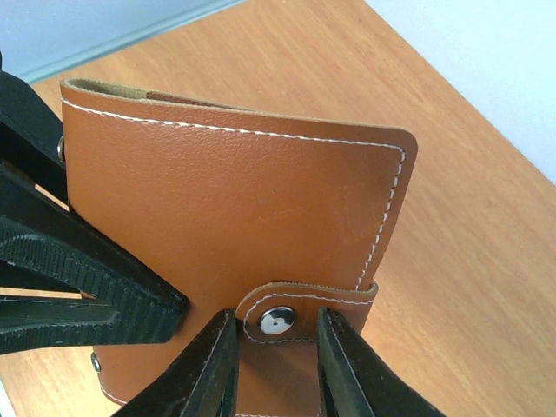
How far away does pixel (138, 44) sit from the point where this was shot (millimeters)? Somewhere near 507 mm.
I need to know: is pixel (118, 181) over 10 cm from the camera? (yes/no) No.
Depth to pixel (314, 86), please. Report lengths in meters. The camera is 0.513 m from pixel (314, 86).
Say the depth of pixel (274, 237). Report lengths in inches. 3.2 in or so.
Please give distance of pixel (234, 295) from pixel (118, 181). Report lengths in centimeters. About 4.0 cm.
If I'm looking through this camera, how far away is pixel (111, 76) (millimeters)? It's roughly 479 mm from the lens.
